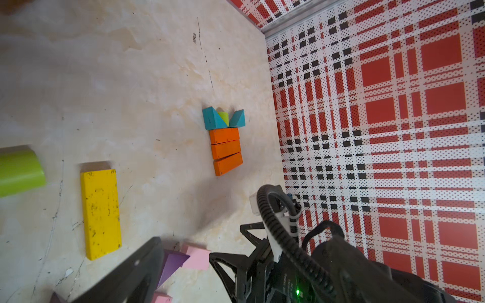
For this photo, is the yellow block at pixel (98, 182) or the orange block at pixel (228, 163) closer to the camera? The yellow block.
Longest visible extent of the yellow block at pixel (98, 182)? Approximately 8.7 cm.
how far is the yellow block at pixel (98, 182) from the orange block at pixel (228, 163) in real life Approximately 23.0 cm.
